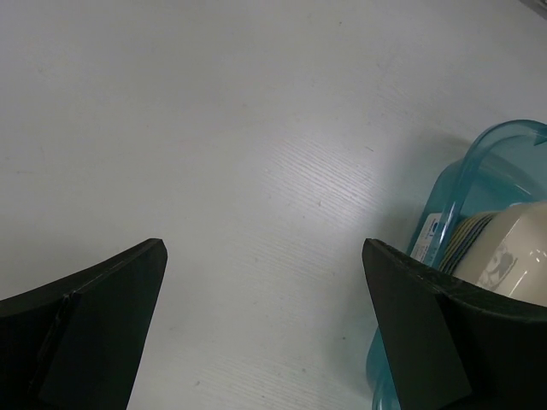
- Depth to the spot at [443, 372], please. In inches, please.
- Around 3.2 inches
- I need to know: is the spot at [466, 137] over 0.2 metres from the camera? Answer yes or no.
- Yes
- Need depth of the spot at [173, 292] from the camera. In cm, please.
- Around 33.6 centimetres
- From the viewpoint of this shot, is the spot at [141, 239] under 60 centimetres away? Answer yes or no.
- Yes
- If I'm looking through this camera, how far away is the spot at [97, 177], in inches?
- Around 12.8 inches
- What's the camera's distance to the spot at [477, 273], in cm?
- Around 31.3 centimetres
